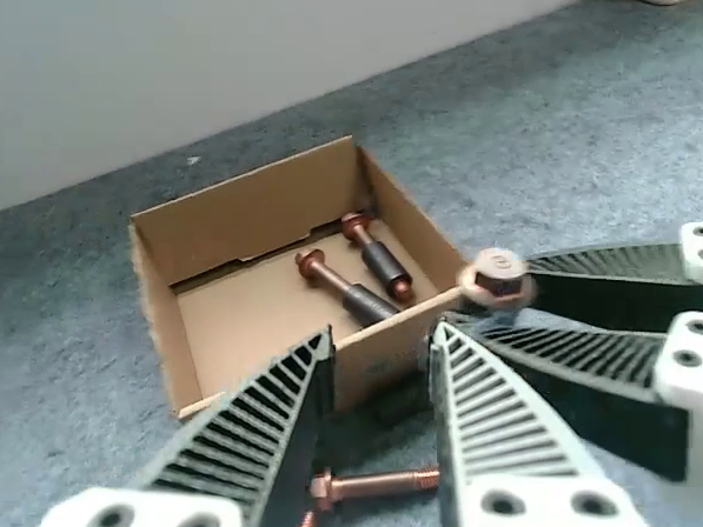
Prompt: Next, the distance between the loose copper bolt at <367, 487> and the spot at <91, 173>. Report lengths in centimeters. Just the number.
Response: 37

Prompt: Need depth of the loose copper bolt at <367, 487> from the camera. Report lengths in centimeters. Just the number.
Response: 23

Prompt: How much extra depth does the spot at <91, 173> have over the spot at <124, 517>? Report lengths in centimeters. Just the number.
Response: 39

